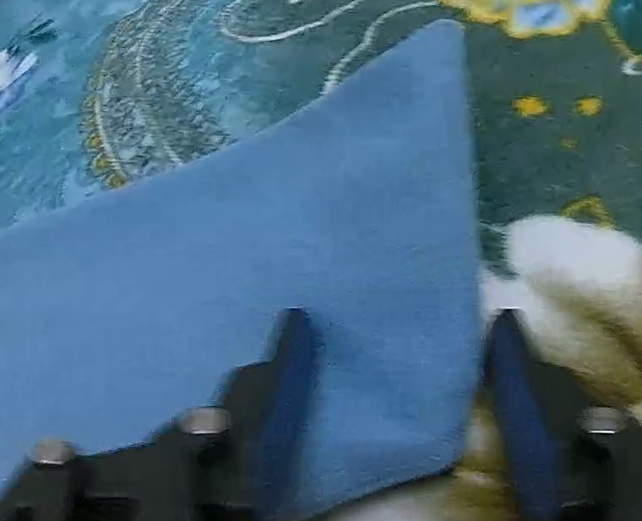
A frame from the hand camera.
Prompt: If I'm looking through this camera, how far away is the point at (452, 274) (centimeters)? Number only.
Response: 12.5

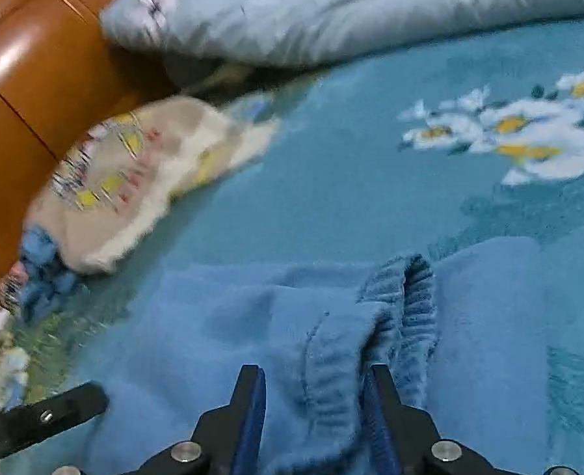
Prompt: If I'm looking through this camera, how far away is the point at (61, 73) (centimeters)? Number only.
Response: 73.9

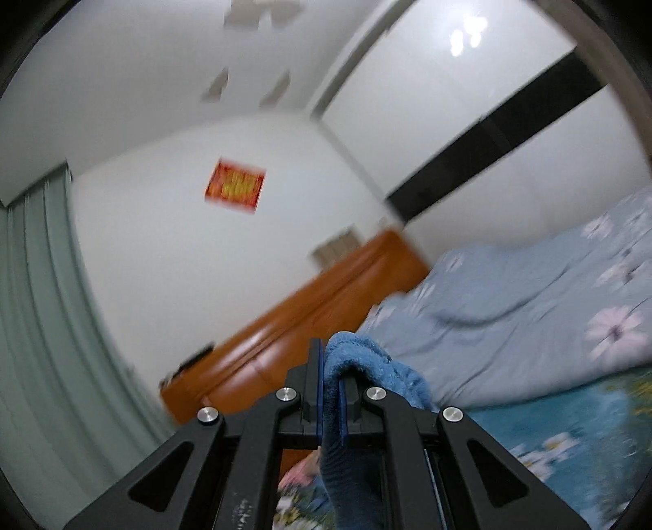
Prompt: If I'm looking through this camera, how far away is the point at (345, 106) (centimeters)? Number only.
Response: 174.1

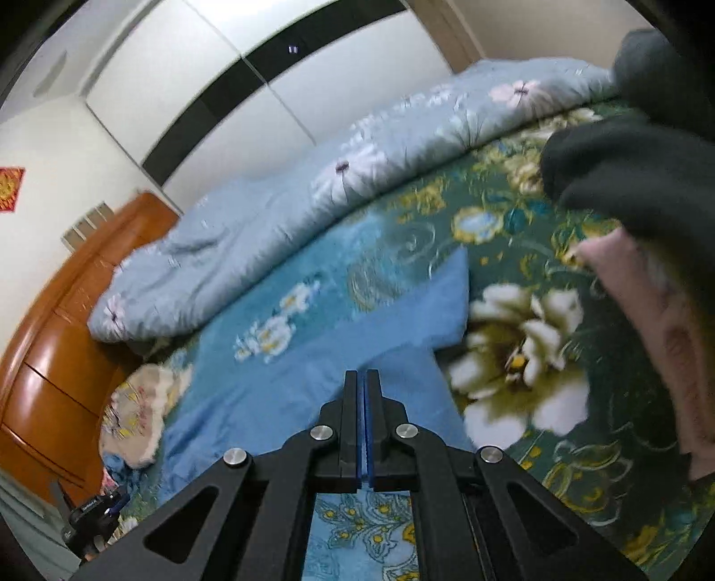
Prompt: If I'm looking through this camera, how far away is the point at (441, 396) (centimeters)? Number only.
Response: 20.4

